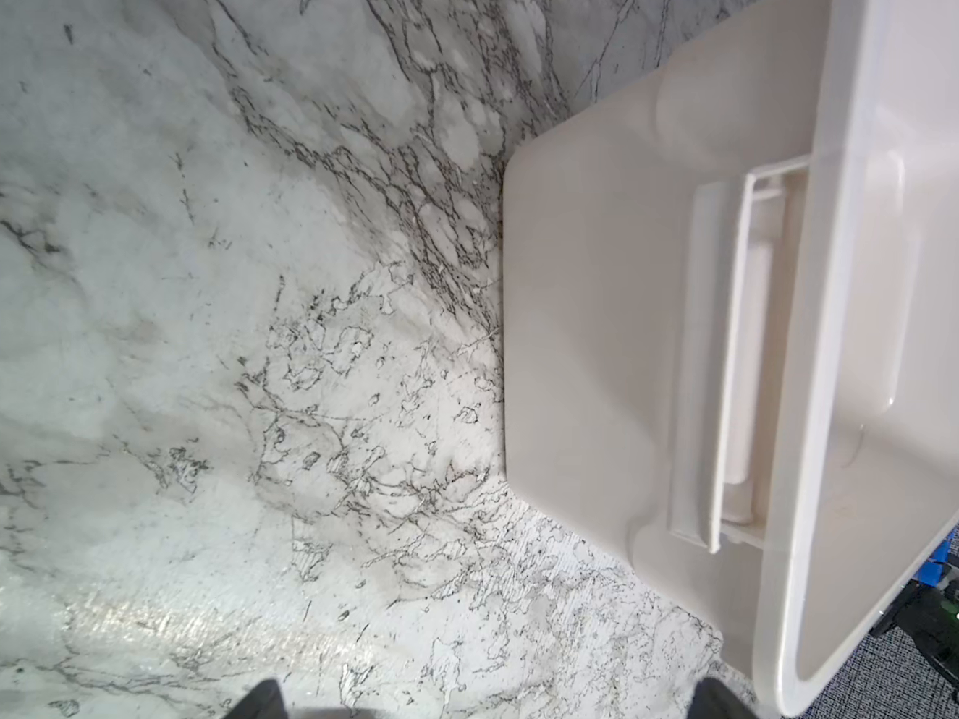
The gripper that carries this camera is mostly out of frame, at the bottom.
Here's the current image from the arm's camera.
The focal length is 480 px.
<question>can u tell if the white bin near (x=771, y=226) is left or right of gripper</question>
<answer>Right</answer>
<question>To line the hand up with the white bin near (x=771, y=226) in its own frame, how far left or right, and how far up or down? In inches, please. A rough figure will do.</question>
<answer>3 inches right; 3 inches up</answer>
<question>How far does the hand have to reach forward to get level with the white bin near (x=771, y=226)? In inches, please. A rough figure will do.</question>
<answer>3 inches</answer>
